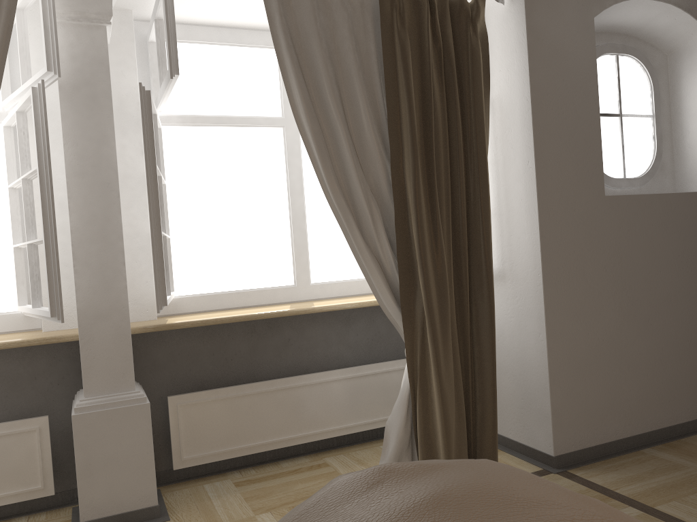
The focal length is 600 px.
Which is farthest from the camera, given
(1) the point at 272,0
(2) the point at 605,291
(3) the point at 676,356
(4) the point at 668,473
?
(3) the point at 676,356

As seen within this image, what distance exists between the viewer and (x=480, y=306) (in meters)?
2.72

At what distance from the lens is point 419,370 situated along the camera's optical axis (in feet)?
8.52

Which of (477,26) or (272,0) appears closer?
(272,0)

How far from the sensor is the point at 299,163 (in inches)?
132

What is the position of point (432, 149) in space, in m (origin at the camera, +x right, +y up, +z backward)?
(0.36, 0.48, -2.61)

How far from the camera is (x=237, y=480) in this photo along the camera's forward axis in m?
2.92

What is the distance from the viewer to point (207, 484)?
9.46ft

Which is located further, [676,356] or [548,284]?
[676,356]

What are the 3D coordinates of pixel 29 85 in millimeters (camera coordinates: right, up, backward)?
(-1290, 712, -2442)

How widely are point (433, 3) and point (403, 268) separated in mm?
1167

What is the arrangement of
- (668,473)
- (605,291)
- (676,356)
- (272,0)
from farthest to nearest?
(676,356)
(605,291)
(668,473)
(272,0)

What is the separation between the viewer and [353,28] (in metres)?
2.57

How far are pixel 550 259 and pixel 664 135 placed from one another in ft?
4.23

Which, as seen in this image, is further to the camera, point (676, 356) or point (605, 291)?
point (676, 356)

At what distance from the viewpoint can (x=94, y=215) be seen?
8.18ft

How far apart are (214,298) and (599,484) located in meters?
2.01

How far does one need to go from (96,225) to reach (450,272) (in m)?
1.53

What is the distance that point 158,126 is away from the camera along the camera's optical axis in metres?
2.97

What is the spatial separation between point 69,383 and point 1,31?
1.54 m

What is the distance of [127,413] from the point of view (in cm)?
249

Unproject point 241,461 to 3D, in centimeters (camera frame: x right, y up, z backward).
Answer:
(-55, -103, -310)

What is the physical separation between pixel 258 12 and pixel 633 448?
2.85m
